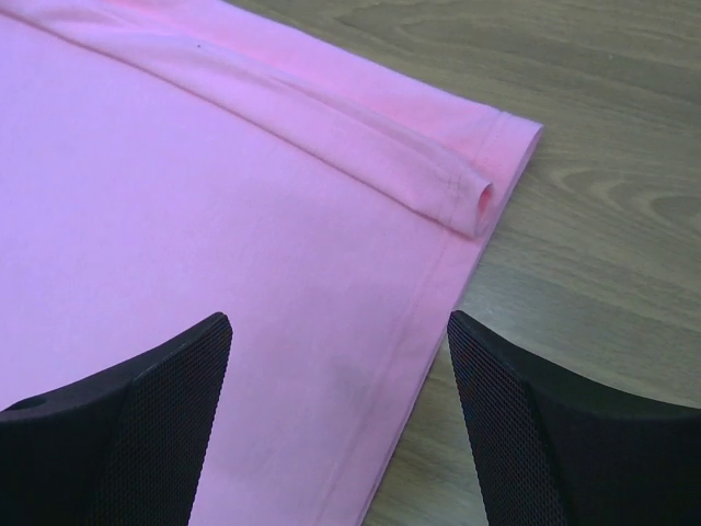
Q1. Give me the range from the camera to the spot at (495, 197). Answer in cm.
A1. around 22.7 centimeters

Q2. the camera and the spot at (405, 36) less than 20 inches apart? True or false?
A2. true

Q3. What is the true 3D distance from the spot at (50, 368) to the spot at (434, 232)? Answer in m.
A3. around 0.236 meters

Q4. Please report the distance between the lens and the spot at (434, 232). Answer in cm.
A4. around 23.6 centimeters

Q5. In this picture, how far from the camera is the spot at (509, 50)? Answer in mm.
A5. around 247 millimeters

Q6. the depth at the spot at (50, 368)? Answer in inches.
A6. around 9.9 inches

